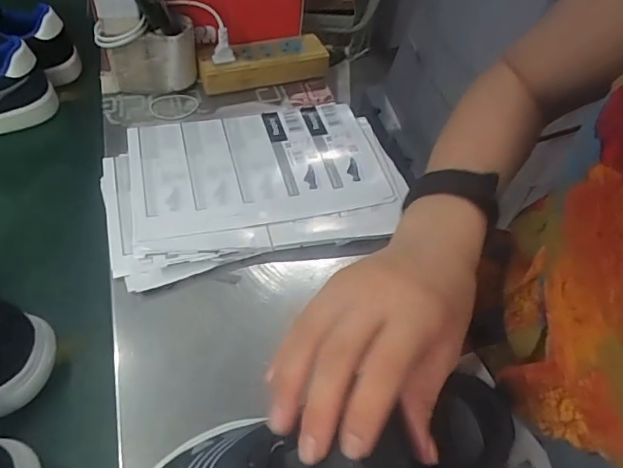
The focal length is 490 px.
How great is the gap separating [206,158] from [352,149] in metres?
0.145

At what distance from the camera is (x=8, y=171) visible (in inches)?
19.75

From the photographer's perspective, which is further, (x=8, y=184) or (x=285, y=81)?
(x=285, y=81)

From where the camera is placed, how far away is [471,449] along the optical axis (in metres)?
0.292

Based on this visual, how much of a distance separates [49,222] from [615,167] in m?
0.470

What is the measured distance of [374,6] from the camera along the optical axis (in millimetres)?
1068

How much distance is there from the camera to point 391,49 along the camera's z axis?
6.347ft

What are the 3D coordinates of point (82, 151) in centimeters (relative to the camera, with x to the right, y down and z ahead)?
(-25.0, -9.0, 50.5)

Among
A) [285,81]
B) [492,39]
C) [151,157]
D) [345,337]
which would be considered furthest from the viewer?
[492,39]

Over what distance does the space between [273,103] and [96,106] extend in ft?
0.671

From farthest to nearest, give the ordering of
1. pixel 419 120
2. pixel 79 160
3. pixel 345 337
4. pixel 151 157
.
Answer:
pixel 419 120 → pixel 79 160 → pixel 151 157 → pixel 345 337

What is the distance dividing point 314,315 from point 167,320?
6.63 inches

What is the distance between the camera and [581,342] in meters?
0.269

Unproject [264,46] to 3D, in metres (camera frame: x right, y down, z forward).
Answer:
(-0.057, -0.225, 0.570)

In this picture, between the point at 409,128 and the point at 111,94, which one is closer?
the point at 111,94

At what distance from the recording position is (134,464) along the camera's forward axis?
12.12 inches

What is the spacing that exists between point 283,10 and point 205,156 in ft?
0.741

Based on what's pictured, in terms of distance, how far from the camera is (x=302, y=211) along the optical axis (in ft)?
1.447

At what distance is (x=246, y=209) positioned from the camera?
1.421 ft

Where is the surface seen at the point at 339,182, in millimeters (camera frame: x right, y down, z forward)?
(24, -49, 463)

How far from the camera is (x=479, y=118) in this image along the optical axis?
382 millimetres

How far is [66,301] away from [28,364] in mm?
78

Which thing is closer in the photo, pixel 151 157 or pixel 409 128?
pixel 151 157
